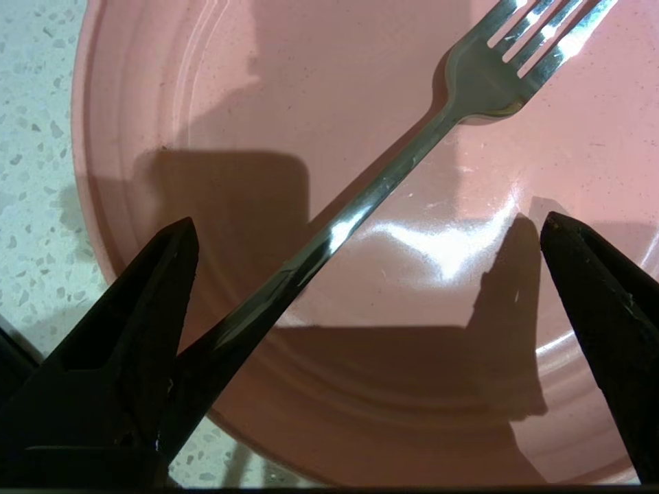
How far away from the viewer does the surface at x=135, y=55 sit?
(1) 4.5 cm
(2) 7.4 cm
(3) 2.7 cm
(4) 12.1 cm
(4)

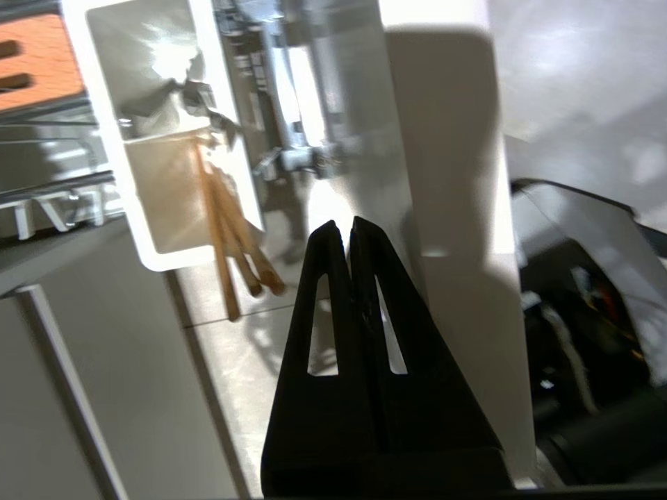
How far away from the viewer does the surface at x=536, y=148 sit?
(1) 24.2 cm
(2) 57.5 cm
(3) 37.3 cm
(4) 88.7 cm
(4)

